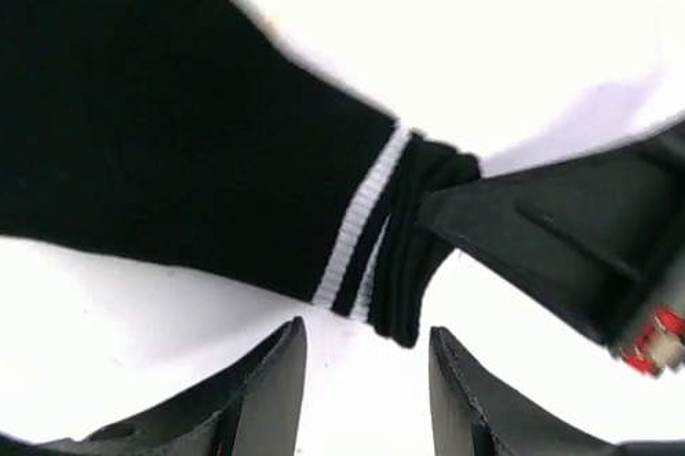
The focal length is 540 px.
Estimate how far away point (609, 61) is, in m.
0.256
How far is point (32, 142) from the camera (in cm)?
13.5
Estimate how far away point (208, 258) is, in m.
0.171
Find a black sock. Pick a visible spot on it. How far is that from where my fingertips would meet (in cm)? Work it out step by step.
Where the fingertips would meet: at (366, 336), depth ~ 14.9 cm
Black sock: at (131, 123), depth ~ 14.5 cm
Ahead = object depth - fingertip depth = 14.5 - 14.9 = -0.4 cm
Right of the fingertips ~ -6.4 cm
Down from the fingertips ~ -5.8 cm
Total distance = sqrt(ahead**2 + right**2 + down**2) = sqrt((-0.4)**2 + (-6.4)**2 + (-5.8)**2) = 8.6 cm
